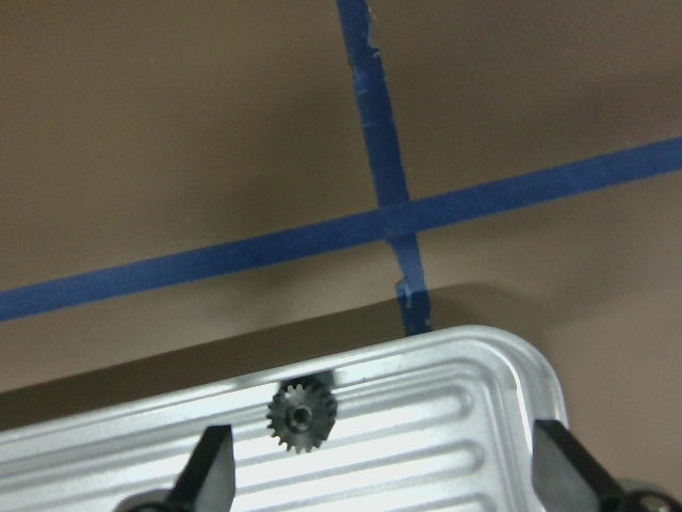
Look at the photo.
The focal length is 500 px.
[request] Depth estimate for the spot at pixel (x=313, y=278), please. (in inches)
[reply] 6.4 in
[request] What's the range from the camera to the spot at pixel (x=509, y=62) (inches)?
[reply] 5.9 in
[request] Checking: how far is the spot at pixel (x=509, y=62) from the spot at pixel (x=277, y=463) (inches)?
[reply] 5.9 in
[request] From where this photo was taken, how far away is the spot at pixel (x=125, y=97) (inches)?
[reply] 6.1 in
[request] Tell me how far into the scene the spot at pixel (x=131, y=204) sits, measured from the camera. (in inches)
[reply] 6.3 in
[request] distance camera the spot at pixel (x=429, y=494)
(in inches)
[reply] 6.7 in
